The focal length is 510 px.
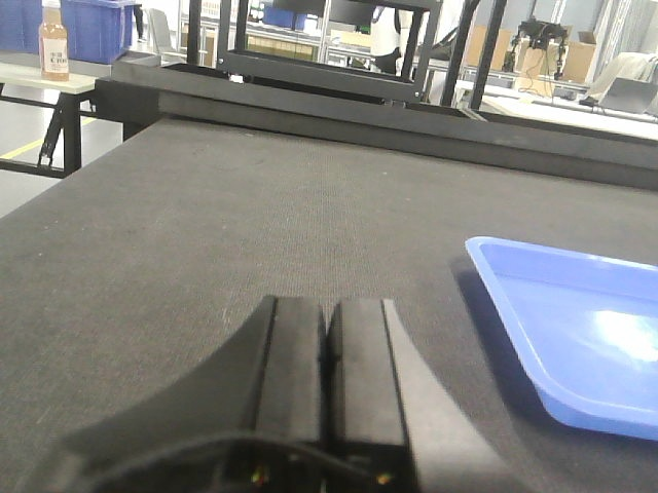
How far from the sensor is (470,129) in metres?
0.941

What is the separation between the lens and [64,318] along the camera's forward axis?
13.64 inches

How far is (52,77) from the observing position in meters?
1.515

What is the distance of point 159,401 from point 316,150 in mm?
839

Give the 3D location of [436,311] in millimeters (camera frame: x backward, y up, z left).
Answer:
(-431, -74, -101)

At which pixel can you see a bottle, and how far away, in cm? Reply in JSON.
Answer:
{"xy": [53, 40], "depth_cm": 144.7}

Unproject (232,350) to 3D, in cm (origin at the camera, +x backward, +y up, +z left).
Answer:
(-8.9, -2.2, 1.5)

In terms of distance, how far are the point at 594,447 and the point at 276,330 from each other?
293 millimetres

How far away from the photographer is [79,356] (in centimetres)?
31.2

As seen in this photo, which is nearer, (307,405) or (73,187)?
(307,405)

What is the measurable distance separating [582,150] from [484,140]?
185mm

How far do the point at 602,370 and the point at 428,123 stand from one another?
61.3 cm

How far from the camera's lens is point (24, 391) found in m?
0.277

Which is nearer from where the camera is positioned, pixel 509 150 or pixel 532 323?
pixel 532 323

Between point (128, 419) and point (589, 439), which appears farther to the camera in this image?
point (589, 439)

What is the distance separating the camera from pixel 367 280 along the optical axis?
1.538 ft

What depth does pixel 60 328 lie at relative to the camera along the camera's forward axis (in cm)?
33.6

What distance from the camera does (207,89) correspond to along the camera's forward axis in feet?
2.995
